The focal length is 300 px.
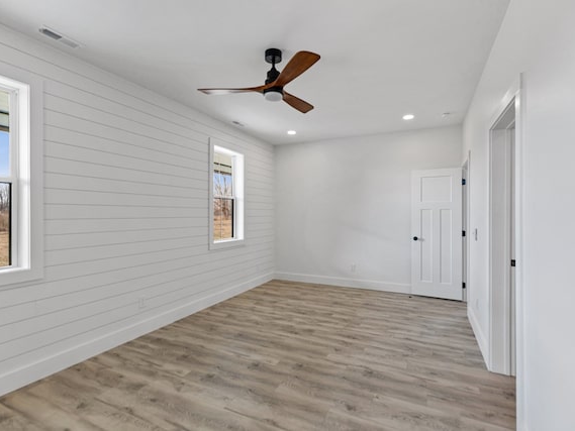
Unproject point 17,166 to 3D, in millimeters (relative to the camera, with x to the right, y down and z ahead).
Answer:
(-2166, -398, 2441)

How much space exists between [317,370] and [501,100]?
2564 mm

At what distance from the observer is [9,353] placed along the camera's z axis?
2.34 meters

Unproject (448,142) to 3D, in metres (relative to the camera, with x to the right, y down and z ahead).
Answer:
(2.63, -1.19, 4.96)

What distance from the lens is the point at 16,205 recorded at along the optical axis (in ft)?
7.96

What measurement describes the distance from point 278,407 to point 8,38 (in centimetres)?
342

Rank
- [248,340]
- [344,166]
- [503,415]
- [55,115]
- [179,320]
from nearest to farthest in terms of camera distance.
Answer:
[503,415]
[55,115]
[248,340]
[179,320]
[344,166]

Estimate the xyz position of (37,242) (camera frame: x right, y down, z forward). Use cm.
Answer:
(-204, 22, 248)

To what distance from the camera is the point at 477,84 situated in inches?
130

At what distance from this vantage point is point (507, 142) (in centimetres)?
249

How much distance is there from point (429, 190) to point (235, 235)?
3342 mm

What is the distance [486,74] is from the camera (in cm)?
282

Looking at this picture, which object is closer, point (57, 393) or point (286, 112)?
point (57, 393)

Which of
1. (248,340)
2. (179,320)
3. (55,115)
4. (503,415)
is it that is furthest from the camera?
(179,320)

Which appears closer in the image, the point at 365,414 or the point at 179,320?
the point at 365,414

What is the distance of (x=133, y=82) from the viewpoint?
3319 millimetres

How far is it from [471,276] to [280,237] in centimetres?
354

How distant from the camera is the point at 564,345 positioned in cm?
122

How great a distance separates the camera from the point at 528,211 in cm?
164

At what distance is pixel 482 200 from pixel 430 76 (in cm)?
138

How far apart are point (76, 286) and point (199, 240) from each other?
167 cm

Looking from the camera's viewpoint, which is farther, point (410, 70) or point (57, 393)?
point (410, 70)

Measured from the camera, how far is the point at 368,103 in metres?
3.95
